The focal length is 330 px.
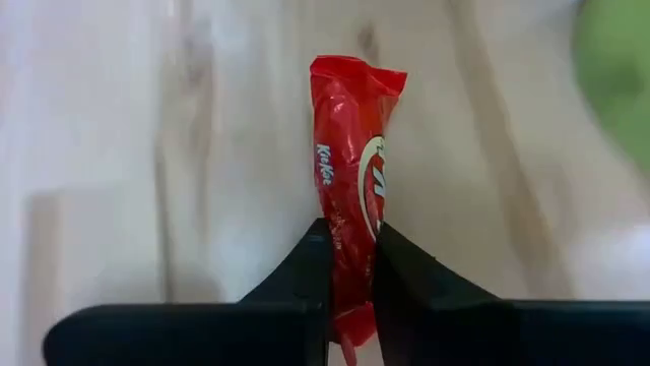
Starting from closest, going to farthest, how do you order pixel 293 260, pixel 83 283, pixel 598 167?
pixel 293 260
pixel 83 283
pixel 598 167

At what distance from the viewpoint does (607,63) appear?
0.12m

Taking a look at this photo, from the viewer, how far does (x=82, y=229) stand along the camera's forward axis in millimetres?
111

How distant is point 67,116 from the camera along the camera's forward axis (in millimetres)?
119

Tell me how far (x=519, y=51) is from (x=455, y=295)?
12.2 cm

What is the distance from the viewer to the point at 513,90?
0.436 feet

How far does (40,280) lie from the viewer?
106mm

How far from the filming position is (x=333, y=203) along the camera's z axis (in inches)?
3.74

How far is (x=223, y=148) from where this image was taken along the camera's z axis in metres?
0.12

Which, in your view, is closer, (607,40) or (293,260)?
(293,260)

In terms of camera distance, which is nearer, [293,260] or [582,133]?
[293,260]

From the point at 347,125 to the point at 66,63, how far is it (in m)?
0.11

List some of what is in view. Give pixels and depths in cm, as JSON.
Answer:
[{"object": "red candy bar", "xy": [350, 153], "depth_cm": 9.4}]

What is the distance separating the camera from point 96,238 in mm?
110

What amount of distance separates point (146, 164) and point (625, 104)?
172 mm

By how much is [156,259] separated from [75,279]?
0.03 meters

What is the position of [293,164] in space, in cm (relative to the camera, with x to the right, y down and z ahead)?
(-1.1, -0.6, 12.0)

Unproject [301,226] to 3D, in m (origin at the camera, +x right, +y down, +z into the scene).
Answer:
(-0.008, 0.016, 0.116)
